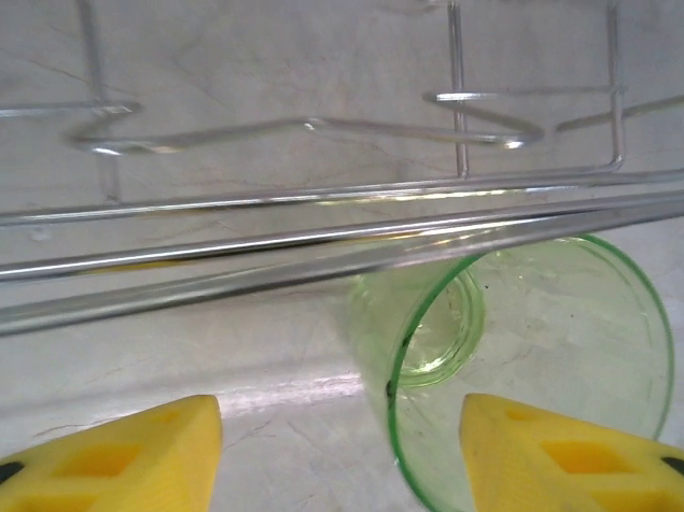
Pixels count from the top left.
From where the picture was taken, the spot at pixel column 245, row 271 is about 15.4 centimeters away.
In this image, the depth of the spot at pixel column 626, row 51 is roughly 18.2 centimeters.
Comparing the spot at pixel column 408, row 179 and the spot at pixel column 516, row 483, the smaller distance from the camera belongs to the spot at pixel column 516, row 483.
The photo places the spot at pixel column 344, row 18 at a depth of 15.4 centimeters.
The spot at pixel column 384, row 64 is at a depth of 15.8 centimeters.
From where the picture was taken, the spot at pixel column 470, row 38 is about 16.5 centimeters away.
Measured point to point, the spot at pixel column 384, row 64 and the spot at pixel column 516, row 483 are 14.2 centimeters apart.
